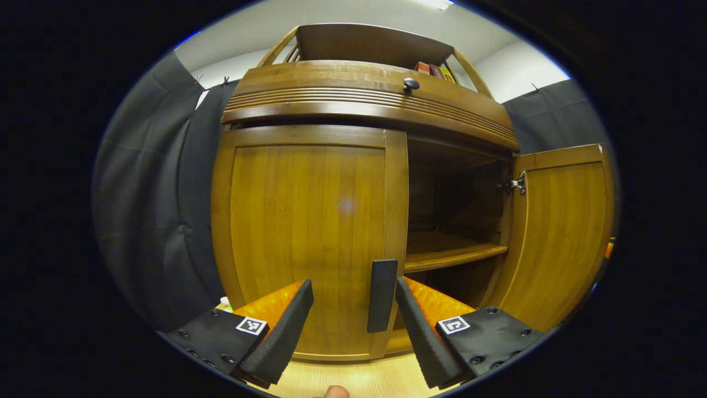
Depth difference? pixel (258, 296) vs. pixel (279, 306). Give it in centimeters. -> 11.0
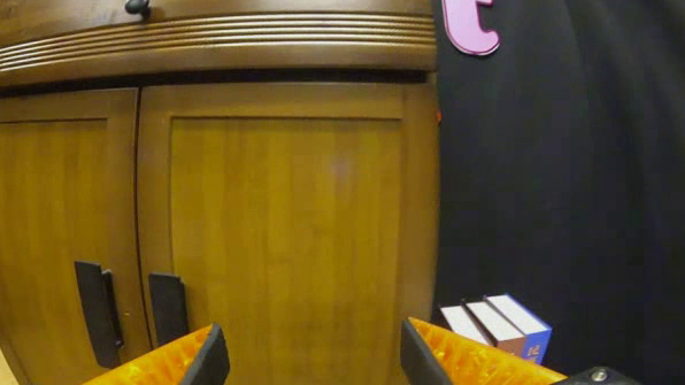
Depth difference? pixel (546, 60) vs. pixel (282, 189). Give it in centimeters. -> 58.7
